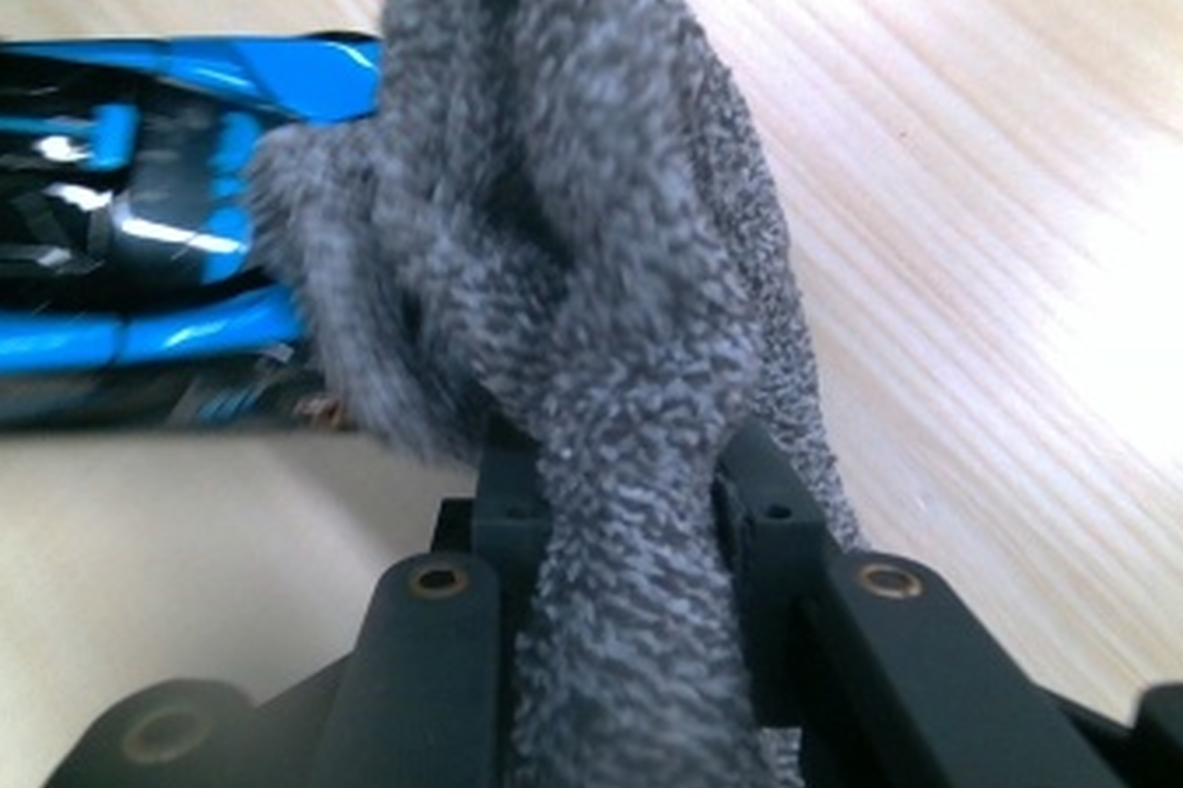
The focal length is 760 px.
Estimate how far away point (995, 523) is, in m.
0.137
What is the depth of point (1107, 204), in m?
0.170
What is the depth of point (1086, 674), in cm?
12.9
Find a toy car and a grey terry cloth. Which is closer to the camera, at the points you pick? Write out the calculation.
Toy car: at (40, 295), depth ≈ 10.5 cm
Grey terry cloth: at (519, 232), depth ≈ 8.5 cm
Depths: 8.5 < 10.5
Answer: grey terry cloth
